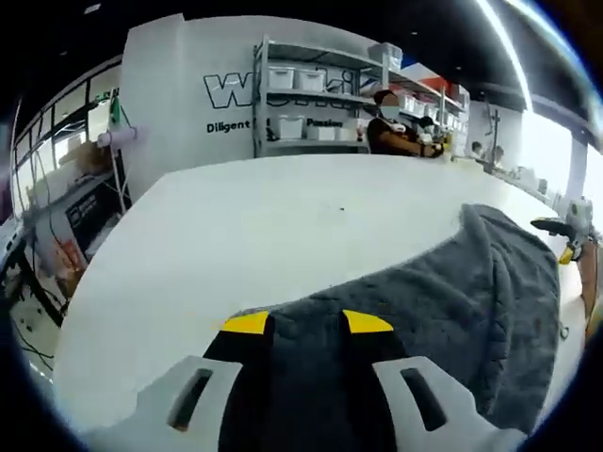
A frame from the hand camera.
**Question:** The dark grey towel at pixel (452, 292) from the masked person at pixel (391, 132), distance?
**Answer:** 5.2ft.

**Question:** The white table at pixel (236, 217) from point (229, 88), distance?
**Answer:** 7.7ft.

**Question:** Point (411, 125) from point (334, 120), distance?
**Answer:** 5.6ft.

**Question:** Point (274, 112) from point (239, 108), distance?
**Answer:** 1.5ft.

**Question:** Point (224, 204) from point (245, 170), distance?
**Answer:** 0.9ft.

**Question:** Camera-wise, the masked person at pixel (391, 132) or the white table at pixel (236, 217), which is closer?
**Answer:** The white table.

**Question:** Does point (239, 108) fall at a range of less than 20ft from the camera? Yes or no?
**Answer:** Yes.

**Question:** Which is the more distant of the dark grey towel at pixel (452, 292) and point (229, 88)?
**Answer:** Point (229, 88).

